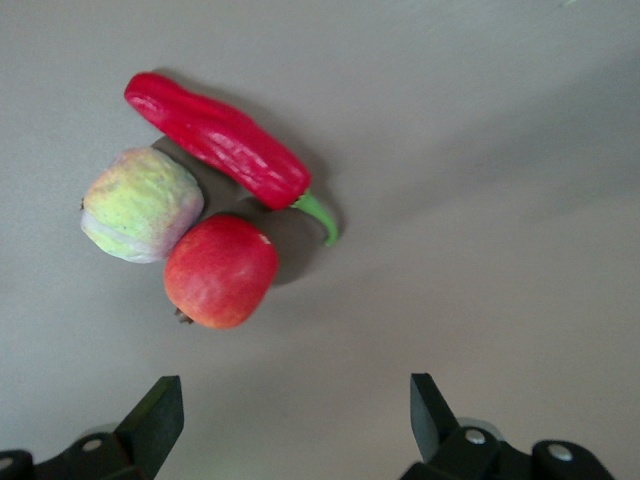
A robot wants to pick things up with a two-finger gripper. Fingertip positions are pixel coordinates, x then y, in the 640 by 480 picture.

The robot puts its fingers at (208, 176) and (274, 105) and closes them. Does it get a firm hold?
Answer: Yes

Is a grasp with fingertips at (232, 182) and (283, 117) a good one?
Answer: Yes

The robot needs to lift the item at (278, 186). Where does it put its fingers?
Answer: [[230, 180], [276, 113]]

